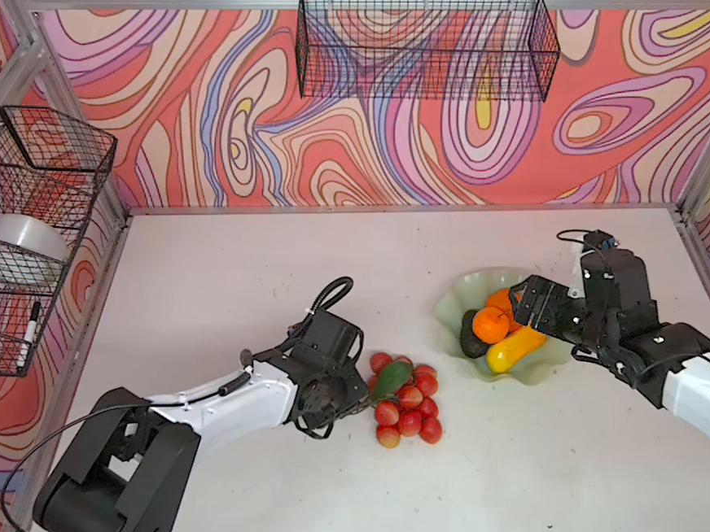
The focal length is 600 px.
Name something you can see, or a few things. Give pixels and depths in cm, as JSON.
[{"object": "dark fake avocado", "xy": [472, 346], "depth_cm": 97.7}, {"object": "small orange tangerine with stem", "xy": [490, 326], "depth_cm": 96.2}]
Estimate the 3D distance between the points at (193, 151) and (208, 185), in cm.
8.3
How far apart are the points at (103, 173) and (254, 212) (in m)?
0.401
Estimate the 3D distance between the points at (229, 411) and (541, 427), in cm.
56.1
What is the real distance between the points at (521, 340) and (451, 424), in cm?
18.0
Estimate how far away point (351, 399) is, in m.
0.832
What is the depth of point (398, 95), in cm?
110.6
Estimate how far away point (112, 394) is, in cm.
49.4
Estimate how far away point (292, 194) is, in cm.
125.1
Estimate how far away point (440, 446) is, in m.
0.913
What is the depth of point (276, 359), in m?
0.679
